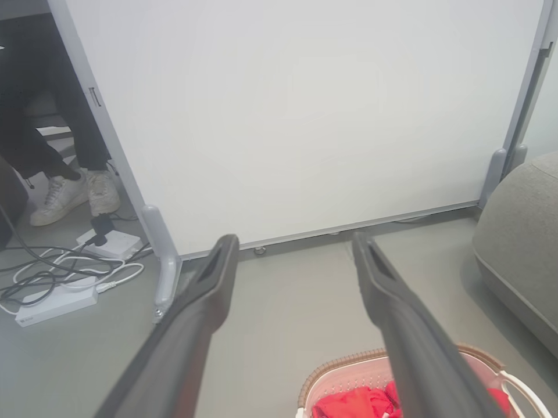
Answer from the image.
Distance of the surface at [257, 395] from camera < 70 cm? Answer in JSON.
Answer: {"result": true}
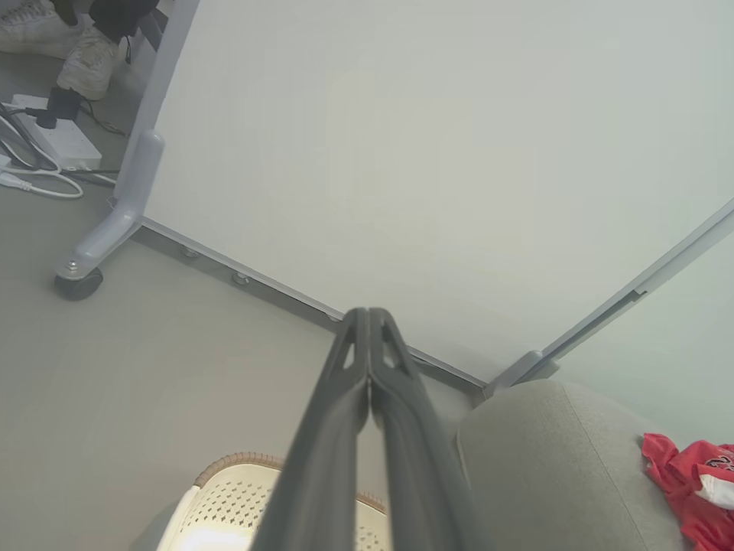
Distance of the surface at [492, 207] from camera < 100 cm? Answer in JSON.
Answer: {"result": true}
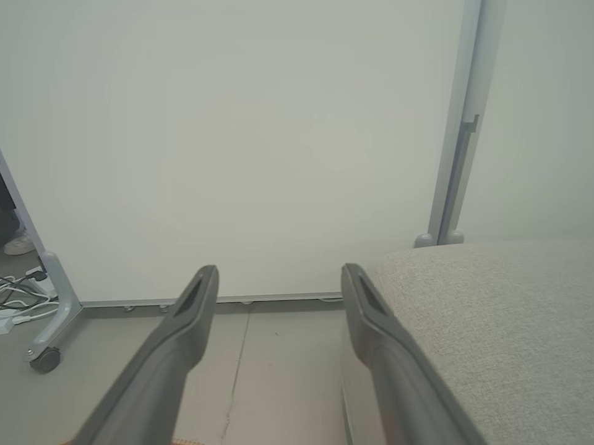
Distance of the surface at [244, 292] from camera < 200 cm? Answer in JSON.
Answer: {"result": true}
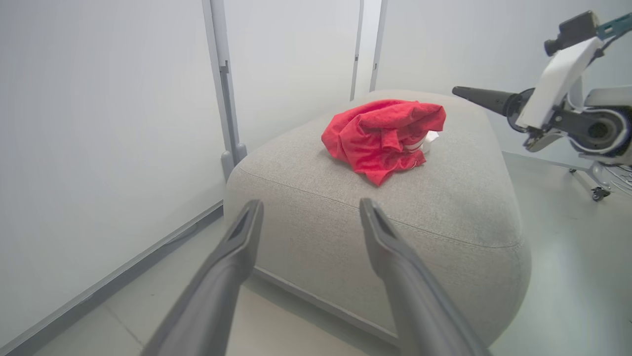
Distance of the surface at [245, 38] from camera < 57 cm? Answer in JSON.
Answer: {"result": false}
